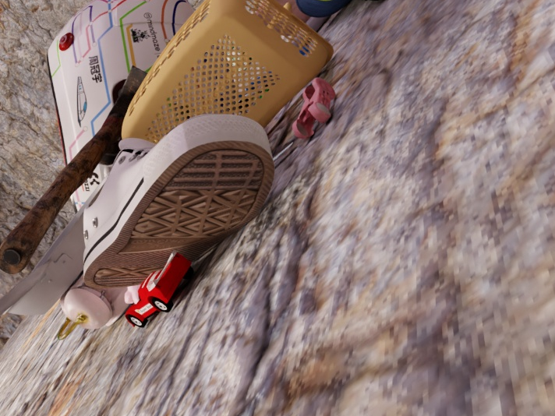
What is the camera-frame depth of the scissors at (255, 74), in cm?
87.7
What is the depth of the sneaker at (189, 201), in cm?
53.9
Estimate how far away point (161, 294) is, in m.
0.545
